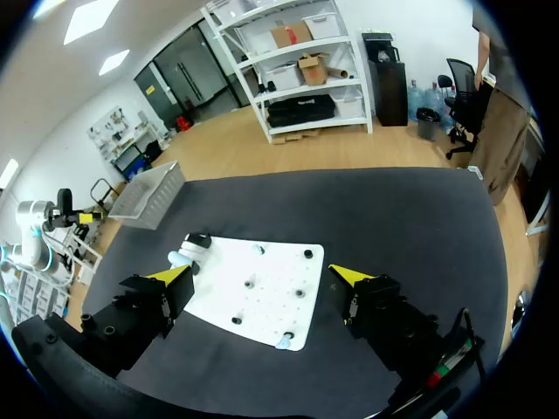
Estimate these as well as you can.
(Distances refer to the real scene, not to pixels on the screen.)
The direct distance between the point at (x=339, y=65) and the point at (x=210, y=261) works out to 2.0 m.
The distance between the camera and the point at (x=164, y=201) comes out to 0.5 m.
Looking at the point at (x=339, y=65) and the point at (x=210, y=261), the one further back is the point at (x=339, y=65).
